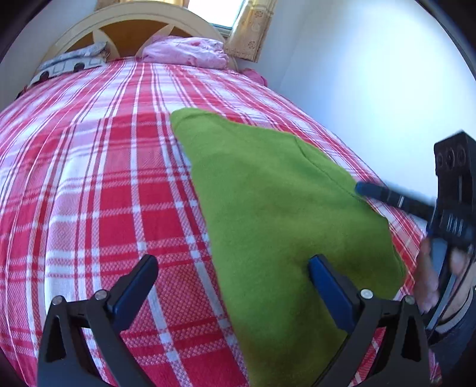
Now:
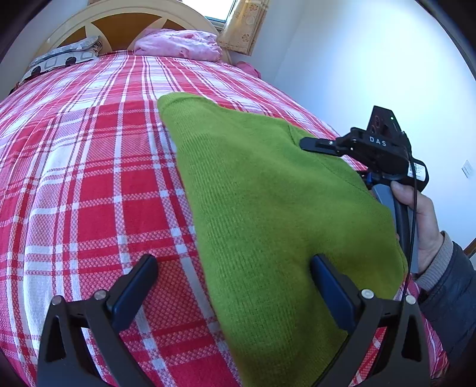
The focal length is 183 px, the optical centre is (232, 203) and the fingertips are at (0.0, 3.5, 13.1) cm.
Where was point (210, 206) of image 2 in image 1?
[221, 216]
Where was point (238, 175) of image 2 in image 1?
[246, 188]
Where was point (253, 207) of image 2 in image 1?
[259, 217]
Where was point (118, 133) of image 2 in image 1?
[132, 146]
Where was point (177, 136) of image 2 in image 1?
[190, 152]
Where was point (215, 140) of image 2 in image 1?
[225, 155]
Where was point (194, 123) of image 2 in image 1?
[206, 139]
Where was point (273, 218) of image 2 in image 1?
[277, 226]
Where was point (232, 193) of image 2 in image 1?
[240, 204]
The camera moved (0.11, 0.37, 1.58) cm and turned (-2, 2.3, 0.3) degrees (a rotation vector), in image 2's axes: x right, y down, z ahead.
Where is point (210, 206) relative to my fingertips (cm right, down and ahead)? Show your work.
In image 1: (221, 216)
Lens distortion: small
Corrected for the turn = (221, 216) rotated by (2, -2.3, -0.3) degrees = (214, 210)
Parallax in x = 214 - 210 = 4 px, too small to triangulate
Depth by eye ~ 12.0 cm
Right of the camera = (x - centre x) * depth / focal length = (210 - 232) * 12.0 / 183 = -1.4 cm
Down from the camera = (y - centre y) * depth / focal length = (206 - 203) * 12.0 / 183 = 0.2 cm
From the fingertips = (right, down, depth) - fingertips = (-1.4, 0.2, 12.0) - (0.0, 3.5, 13.1) = (-1.4, -3.3, -1.1) cm
Is that point where the fingertips would close? no
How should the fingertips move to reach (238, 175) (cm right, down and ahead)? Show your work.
In image 1: (246, 188)
Lens distortion: small
Corrected for the turn = (246, 188) rotated by (2, -2.3, -0.3) degrees = (239, 182)
Parallax in y = 182 - 175 = 7 px, too small to triangulate
Depth by eye ~ 13.4 cm
Right of the camera = (x - centre x) * depth / focal length = (238 - 232) * 13.4 / 183 = 0.4 cm
Down from the camera = (y - centre y) * depth / focal length = (175 - 203) * 13.4 / 183 = -2.1 cm
From the fingertips = (right, down, depth) - fingertips = (0.4, -2.1, 13.4) - (0.0, 3.5, 13.1) = (0.4, -5.6, 0.3) cm
Is that point where the fingertips would close? no
